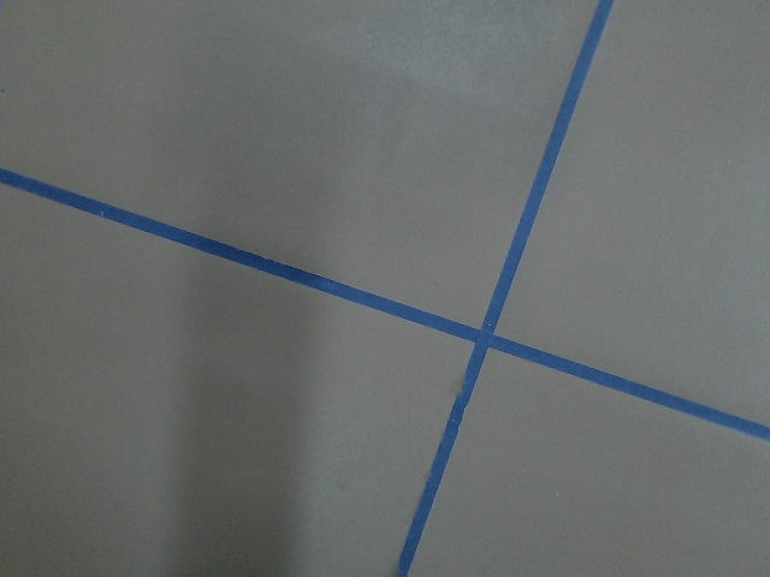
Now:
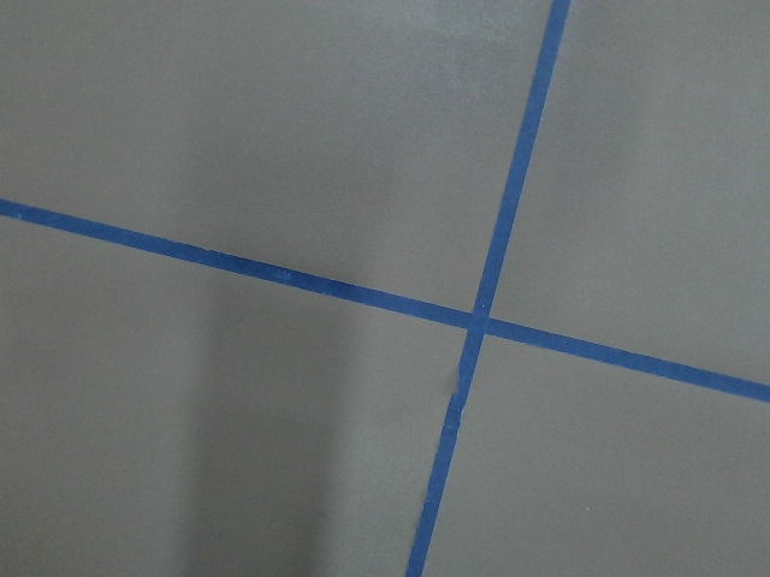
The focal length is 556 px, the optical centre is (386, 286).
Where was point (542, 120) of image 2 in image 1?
[550, 179]
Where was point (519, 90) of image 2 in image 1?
[534, 153]
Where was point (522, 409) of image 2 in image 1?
[513, 411]
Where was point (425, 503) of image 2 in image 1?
[427, 482]
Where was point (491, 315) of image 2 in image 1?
[495, 333]
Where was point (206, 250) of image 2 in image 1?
[263, 258]
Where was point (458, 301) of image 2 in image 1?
[468, 318]
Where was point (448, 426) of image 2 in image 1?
[451, 420]
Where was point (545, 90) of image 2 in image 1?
[555, 155]
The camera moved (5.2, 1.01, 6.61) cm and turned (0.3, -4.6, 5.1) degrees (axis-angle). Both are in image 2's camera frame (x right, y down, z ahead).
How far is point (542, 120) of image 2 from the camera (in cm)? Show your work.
Same point in image 1: (550, 179)
Lens distortion: small
With the camera's turn undone = (550, 179) rotated by (-0.3, 4.6, -5.1) degrees = (589, 163)
Parallax in x = 589 - 542 = 47 px
Pixels from centre = 589 - 386 = 203 px
Depth = (focal length * move right - pixels from centre * move ahead) / parallax = (556 * 5.2 - 203 * 6.61) / 47 = (2891.2 - 1341.83) / 47 = 1549.37 / 47 = 33.0 cm
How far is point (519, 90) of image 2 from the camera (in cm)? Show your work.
Same point in image 1: (534, 153)
Lens distortion: small
With the camera's turn undone = (534, 153) rotated by (-0.3, 4.6, -5.1) degrees = (570, 138)
Parallax in x = 570 - 519 = 51 px
Pixels from centre = 570 - 386 = 184 px
Depth = (focal length * move right - pixels from centre * move ahead) / parallax = (556 * 5.2 - 184 * 6.61) / 51 = (2891.2 - 1216.24) / 51 = 1674.96 / 51 = 32.8 cm
